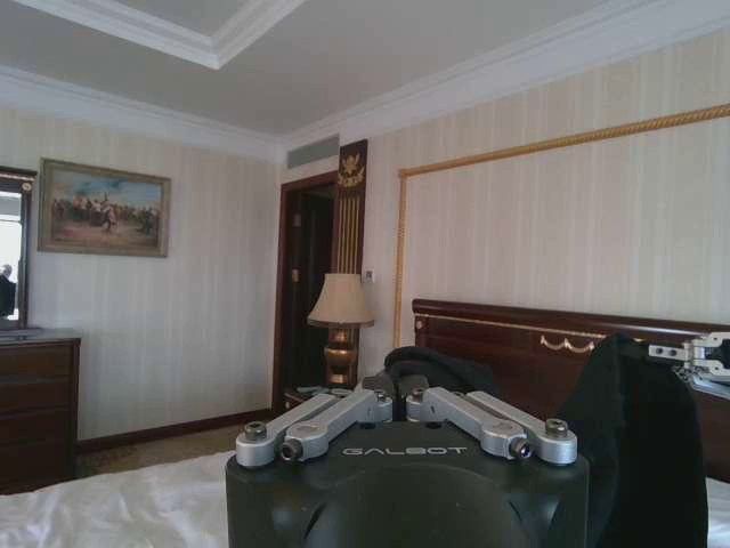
Q1. How much distance separates the camera from the point at (580, 174)?
A1. 6.5 ft

Q2. Please report the distance between the lens and the point at (40, 240).
A2. 9.3 ft

Q3. Does the point at (119, 29) fall at a range of less than 4.6 ft from the camera? (yes/no)
A3. no

Q4. Is the point at (494, 226) further back in the scene than the point at (185, 369)? (yes/no)
A4. no

Q5. Is the point at (63, 435) less than 5 ft from the camera? (yes/no)
A5. no

Q6. Give me the range from the camera to the point at (43, 346).
A6. 8.2 ft

